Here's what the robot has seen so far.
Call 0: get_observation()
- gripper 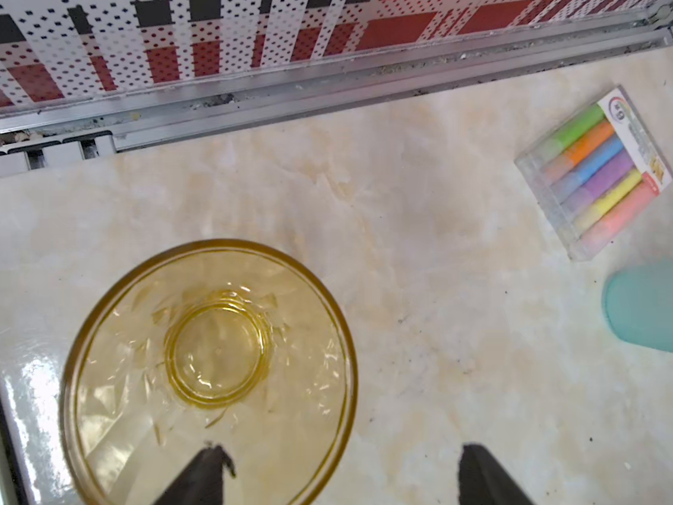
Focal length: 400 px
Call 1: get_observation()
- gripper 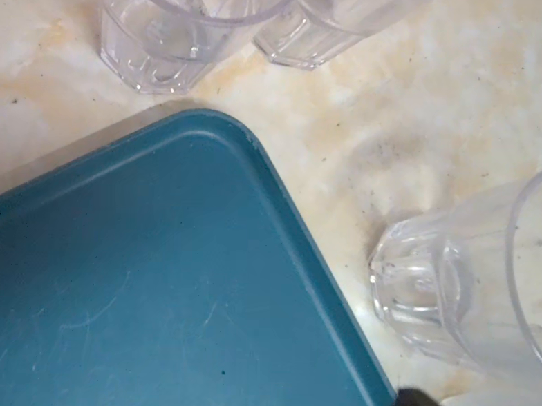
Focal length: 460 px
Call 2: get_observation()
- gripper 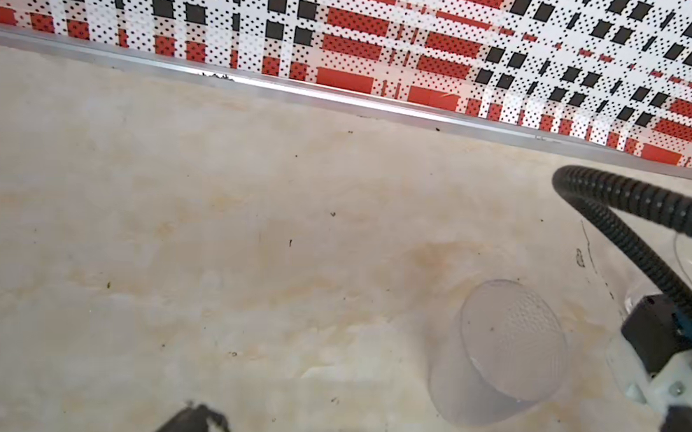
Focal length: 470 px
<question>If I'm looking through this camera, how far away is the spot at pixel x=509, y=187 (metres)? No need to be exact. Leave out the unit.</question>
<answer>0.51</answer>
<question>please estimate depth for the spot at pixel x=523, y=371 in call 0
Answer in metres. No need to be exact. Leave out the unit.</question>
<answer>0.32</answer>
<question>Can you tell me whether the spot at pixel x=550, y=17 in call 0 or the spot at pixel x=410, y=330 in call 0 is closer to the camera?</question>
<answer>spot at pixel x=410, y=330 in call 0</answer>
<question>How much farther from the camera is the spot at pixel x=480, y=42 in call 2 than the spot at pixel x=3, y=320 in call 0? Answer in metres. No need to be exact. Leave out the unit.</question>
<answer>0.31</answer>
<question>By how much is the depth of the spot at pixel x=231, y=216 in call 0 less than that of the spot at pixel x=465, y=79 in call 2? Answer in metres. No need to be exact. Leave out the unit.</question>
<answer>0.31</answer>
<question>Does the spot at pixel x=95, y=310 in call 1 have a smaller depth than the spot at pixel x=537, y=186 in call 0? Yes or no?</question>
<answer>yes</answer>
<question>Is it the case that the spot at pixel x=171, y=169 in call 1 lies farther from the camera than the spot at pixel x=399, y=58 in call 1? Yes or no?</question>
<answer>no</answer>
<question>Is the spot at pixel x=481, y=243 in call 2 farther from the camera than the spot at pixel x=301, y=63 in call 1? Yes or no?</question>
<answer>yes</answer>
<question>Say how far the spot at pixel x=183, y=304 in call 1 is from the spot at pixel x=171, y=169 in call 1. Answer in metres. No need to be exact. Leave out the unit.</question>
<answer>0.06</answer>
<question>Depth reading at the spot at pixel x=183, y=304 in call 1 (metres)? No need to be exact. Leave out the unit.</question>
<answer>0.22</answer>
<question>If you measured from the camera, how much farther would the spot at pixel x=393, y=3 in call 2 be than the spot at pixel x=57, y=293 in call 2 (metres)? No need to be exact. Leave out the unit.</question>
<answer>0.12</answer>
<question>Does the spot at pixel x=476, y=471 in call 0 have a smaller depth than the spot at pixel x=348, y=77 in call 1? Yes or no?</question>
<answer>yes</answer>
